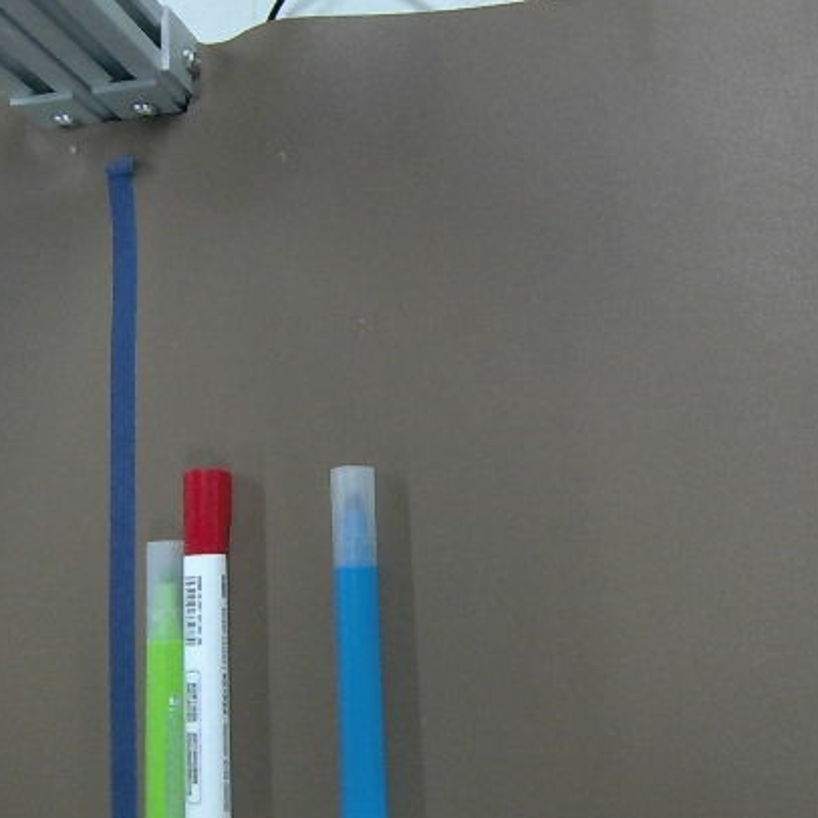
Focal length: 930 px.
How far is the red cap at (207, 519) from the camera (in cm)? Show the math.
Actual span ≈ 3.0 cm
Endpoints: (207, 470), (207, 553)
Span in the image = 553 - 470 = 83 px
Depth = focal length × actual span / span in the image = 930 × 3.0 / 83 = 33.6 cm
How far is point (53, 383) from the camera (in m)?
0.36
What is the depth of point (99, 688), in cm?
34.4
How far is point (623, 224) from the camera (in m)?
0.34
